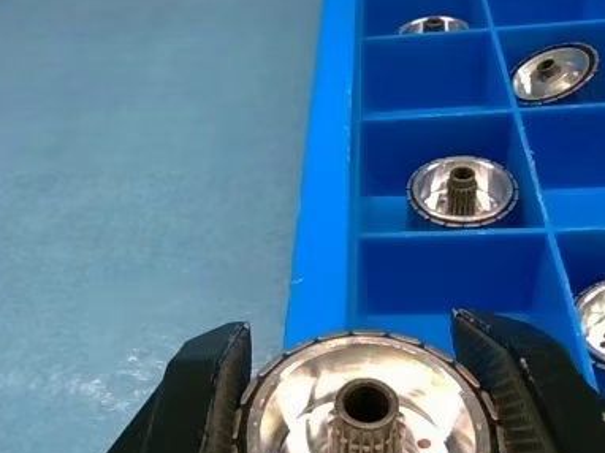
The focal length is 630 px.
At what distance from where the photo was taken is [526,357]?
0.080 meters

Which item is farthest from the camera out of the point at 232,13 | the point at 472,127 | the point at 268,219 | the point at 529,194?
the point at 232,13

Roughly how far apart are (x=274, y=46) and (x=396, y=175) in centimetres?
15.3

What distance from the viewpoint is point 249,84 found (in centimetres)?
32.2

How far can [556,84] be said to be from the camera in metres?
0.232

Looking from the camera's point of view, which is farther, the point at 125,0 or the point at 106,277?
the point at 125,0

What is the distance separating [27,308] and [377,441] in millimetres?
189

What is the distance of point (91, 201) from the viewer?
0.270 meters

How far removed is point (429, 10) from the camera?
0.290m

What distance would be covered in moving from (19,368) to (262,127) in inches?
5.84

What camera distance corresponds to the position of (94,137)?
0.307 m

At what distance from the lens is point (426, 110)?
0.876ft

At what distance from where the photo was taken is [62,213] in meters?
0.267

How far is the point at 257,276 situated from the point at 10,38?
286mm

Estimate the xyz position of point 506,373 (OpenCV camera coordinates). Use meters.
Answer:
(0.027, 0.020, 0.082)

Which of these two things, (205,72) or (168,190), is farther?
(205,72)

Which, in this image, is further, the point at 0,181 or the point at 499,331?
the point at 0,181

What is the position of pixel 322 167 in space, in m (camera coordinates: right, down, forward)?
(0.005, -0.016, 0.166)

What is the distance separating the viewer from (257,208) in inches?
9.88

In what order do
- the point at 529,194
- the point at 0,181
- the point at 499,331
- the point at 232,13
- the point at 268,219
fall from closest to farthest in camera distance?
the point at 499,331 → the point at 529,194 → the point at 268,219 → the point at 0,181 → the point at 232,13

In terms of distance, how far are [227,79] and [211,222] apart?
0.109 m

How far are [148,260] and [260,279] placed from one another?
0.047 meters

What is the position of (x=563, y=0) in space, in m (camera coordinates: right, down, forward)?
(0.118, -0.102, 0.285)
